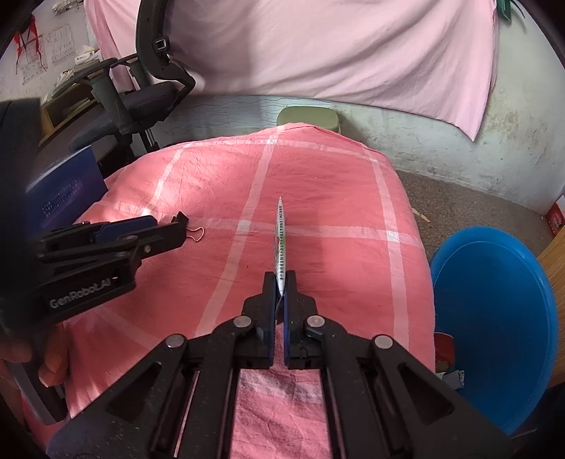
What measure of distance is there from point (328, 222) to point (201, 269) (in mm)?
90

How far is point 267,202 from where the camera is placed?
0.163 metres

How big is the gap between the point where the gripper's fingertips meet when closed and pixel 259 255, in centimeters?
2.2

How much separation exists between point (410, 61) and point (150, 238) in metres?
0.917

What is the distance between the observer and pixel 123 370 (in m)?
0.078

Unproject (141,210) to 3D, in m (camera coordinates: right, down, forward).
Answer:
(-0.130, -0.014, 0.176)

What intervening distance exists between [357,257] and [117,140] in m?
1.652

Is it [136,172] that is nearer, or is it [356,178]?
[356,178]

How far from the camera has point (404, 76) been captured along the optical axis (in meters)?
0.572

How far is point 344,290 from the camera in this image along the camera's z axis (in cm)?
11.1

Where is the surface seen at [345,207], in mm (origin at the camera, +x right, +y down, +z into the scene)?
(49, -13, 152)

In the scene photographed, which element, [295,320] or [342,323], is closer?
[295,320]

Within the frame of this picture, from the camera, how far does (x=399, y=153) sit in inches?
34.87

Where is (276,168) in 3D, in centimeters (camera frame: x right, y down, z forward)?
(-0.2, -4.9, 18.4)

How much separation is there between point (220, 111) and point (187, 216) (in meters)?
0.971

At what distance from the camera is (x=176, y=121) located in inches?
40.24

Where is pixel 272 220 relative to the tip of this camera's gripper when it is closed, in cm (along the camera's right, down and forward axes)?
(-0.5, -4.0, 2.3)

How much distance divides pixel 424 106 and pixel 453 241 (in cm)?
79.3

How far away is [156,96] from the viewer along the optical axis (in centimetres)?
54.4

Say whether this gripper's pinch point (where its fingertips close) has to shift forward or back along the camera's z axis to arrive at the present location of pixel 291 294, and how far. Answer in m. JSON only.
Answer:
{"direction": "back", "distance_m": 0.036}

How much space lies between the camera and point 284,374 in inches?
3.24

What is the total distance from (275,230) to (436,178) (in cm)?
116.5

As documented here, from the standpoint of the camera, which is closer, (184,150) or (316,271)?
(316,271)

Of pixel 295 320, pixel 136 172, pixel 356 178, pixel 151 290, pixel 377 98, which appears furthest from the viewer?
pixel 377 98

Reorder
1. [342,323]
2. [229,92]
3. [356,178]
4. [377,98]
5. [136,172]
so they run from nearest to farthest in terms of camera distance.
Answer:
[342,323], [356,178], [136,172], [377,98], [229,92]

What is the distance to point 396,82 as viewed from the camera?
60.2cm

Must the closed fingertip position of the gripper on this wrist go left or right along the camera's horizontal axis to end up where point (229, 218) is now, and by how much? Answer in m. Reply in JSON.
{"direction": "left", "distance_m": 0.038}
